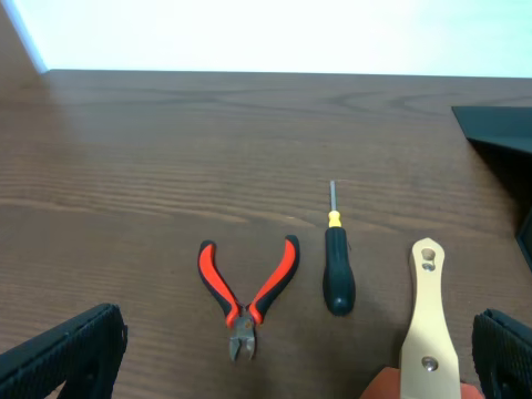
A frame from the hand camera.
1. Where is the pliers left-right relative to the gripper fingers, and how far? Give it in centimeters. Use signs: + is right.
-4.0
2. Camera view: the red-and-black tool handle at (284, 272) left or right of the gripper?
left
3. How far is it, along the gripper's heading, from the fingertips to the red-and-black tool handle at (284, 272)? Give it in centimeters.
15.9
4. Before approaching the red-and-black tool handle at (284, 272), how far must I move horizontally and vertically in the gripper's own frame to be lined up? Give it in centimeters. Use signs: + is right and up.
[-1.2, -10.3]
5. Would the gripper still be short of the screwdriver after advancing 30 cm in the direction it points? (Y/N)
N.
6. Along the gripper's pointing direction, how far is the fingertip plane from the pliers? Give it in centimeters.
12.2
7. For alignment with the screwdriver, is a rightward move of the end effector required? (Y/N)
Y.
